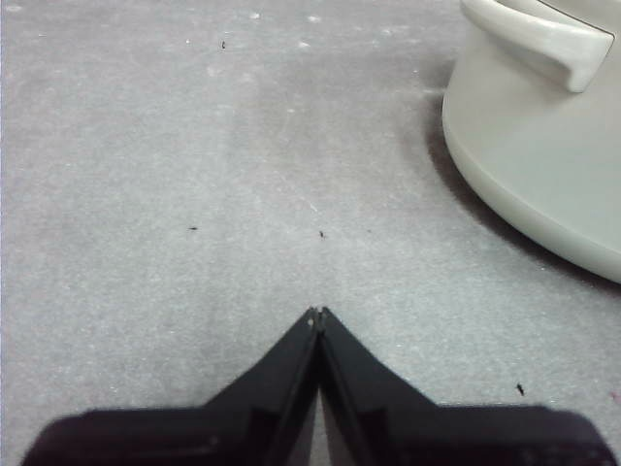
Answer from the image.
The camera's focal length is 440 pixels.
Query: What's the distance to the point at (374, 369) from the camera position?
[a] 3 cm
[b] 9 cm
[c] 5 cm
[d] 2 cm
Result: b
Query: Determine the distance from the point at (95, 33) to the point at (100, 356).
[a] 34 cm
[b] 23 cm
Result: a
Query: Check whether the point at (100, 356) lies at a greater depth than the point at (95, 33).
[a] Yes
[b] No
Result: b
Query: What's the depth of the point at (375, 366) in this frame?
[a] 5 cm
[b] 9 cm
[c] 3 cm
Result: b
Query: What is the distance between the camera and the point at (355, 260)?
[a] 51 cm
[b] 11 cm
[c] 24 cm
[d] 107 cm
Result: c
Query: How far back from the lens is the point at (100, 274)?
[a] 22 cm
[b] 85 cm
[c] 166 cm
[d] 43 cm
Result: a
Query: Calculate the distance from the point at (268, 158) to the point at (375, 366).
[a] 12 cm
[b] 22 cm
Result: b
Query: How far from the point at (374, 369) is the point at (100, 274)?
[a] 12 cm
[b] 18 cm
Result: b
